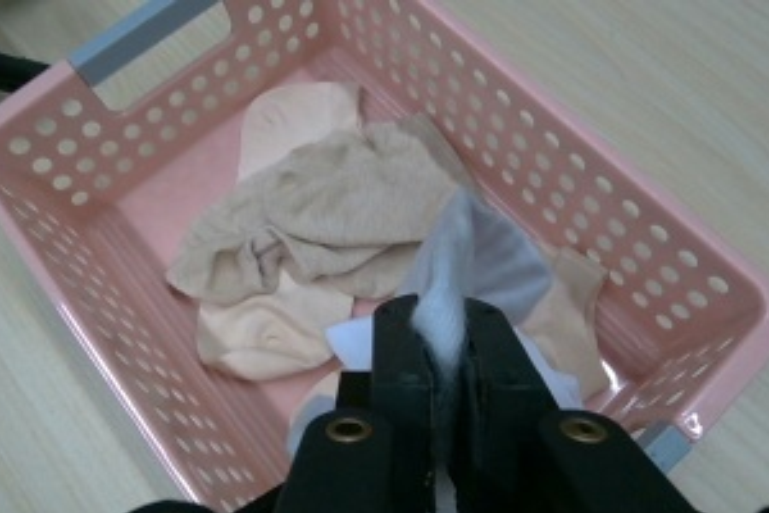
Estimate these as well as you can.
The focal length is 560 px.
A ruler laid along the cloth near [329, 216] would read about 6 in.
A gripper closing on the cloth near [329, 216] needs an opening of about 3 in.
